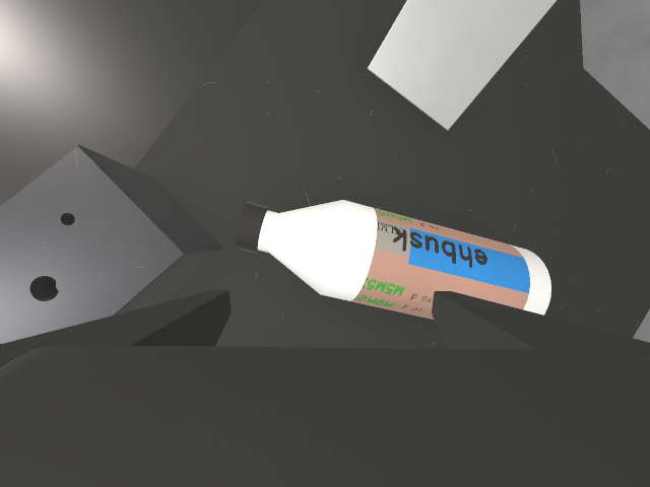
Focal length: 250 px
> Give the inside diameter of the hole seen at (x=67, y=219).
Approximately 6 millimeters
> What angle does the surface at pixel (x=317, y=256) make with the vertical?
Approximately 60°
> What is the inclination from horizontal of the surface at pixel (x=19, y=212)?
Approximately 0°
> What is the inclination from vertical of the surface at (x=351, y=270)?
Approximately 71°
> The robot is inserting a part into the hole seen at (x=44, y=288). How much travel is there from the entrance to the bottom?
Approximately 12 millimeters
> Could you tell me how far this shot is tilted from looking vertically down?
Approximately 7°
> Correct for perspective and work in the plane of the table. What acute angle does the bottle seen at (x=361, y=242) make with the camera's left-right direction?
Approximately 14°
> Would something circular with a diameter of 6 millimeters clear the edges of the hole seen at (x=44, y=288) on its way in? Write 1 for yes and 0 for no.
1
